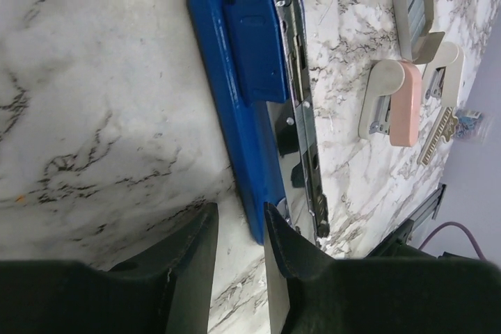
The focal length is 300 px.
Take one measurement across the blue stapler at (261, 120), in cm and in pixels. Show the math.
Actual span ≈ 4.1 cm
Edges: (221, 125), (313, 114)
Span in pixels = √((313 - 221)² + (125 - 114)²) = 93 px
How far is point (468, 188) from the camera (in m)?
0.65
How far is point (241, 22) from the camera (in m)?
0.10
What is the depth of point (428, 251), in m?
0.74
